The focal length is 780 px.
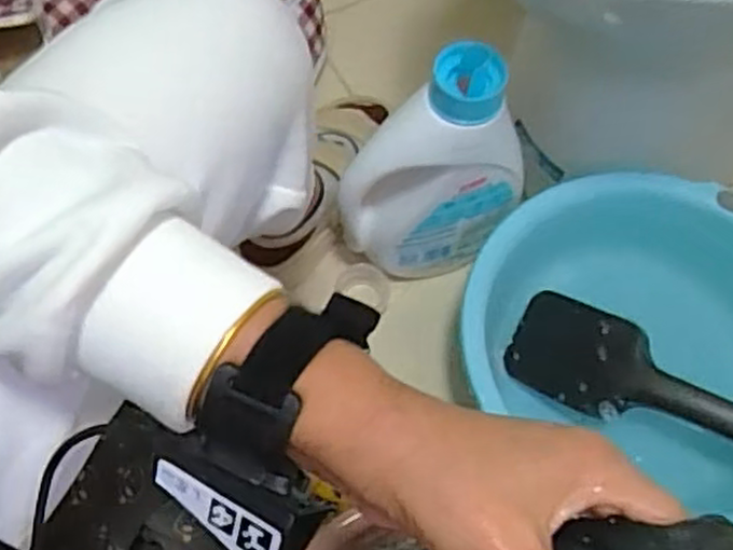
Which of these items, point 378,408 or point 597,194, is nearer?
point 378,408

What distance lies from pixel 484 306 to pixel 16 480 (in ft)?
1.445

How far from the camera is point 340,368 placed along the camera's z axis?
282 mm

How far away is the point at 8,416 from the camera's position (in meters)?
0.370

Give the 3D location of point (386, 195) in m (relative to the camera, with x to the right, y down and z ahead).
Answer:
(0.017, -0.069, 0.677)

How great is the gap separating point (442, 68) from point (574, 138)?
0.300 meters

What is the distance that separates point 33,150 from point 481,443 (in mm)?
196

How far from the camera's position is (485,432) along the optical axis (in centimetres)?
27.2

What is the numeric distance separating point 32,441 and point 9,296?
127 millimetres

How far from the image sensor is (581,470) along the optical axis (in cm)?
27.0

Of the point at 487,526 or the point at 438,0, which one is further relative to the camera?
the point at 438,0

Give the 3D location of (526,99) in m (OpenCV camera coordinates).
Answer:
(0.183, -0.201, 0.907)

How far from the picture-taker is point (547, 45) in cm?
84.8

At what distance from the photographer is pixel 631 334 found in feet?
2.248

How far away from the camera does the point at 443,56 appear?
0.608 meters

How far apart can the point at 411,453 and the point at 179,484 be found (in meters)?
0.104

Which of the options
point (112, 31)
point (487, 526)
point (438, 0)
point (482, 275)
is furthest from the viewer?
point (438, 0)

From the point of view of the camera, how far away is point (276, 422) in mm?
276

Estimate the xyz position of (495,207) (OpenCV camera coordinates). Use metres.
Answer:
(0.117, -0.061, 0.717)

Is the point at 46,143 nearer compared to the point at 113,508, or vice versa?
the point at 46,143

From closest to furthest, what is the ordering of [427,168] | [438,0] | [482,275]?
[427,168], [482,275], [438,0]

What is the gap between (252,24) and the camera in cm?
37.2

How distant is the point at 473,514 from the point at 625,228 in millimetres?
530
